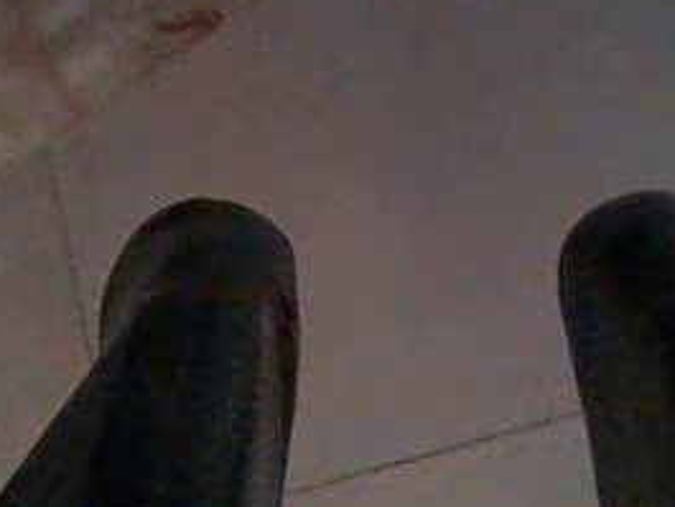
Straight-line distance, the tiled floor at x=431, y=266 to the spot at pixel x=238, y=57? Tell me briefly.
About 20.1cm apart.

How far does the tiled floor at x=431, y=266 lie from the point of view of this shot? Answer in a sentence.
Its depth is about 66.9cm.

Give me the range from the camera to the spot at pixel x=115, y=34. Answer in a sentence.
The depth is 73.7cm.

Find the distance between the spot at pixel x=368, y=342 and the camera. Tell me briefly.
67.3cm or so.

In three-dimensional space, how far apart are the spot at pixel x=459, y=90 and the spot at pixel x=533, y=133? Tell me briefly.
Best guess: 5.8cm.

